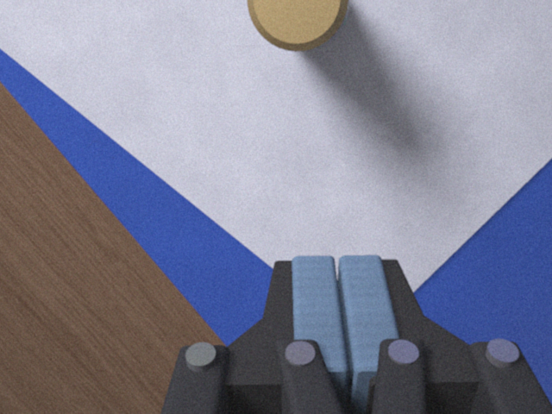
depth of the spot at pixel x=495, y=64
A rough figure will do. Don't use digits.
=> Forty-one centimetres.
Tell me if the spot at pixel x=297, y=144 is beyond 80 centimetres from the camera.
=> No.
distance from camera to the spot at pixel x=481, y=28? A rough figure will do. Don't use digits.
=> Forty centimetres.
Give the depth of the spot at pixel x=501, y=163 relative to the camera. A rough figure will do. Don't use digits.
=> Forty-three centimetres.
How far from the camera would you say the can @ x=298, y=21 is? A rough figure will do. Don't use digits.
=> Twenty-nine centimetres.
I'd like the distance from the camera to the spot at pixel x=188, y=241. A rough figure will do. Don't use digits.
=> Forty-eight centimetres.
